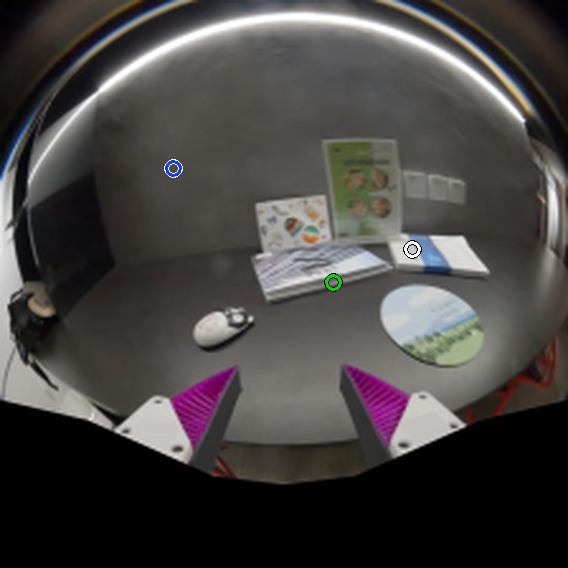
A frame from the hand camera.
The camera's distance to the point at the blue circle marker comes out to 59.9 cm.
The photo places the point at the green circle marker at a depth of 45.7 cm.
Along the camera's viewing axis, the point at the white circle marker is 53.6 cm out.
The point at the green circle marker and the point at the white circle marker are 27.7 cm apart.
